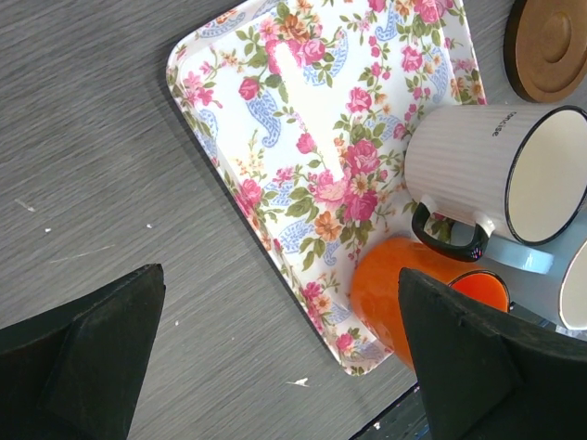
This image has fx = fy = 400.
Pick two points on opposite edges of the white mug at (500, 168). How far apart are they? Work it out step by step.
True span ≈ 8.4 cm
Opposite edges: (500, 105), (500, 235)
Span in the image = 235 - 105 = 130 px
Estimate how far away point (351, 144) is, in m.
0.291
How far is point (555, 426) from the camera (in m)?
0.063
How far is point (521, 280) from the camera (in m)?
0.283
